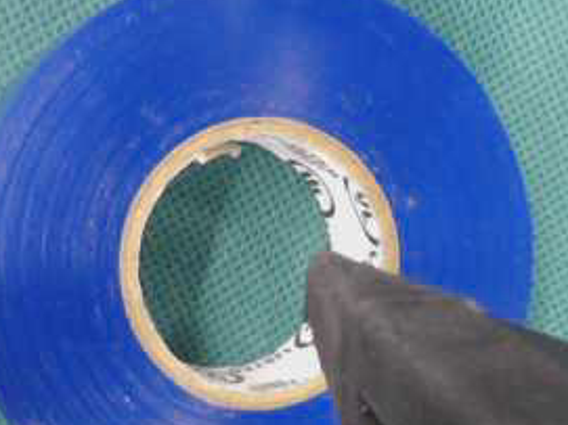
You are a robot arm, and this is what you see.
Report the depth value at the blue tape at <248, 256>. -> 189 millimetres
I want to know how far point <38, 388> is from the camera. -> 163 millimetres
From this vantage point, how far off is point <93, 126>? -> 163 millimetres
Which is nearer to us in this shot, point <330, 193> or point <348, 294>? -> Point <348, 294>
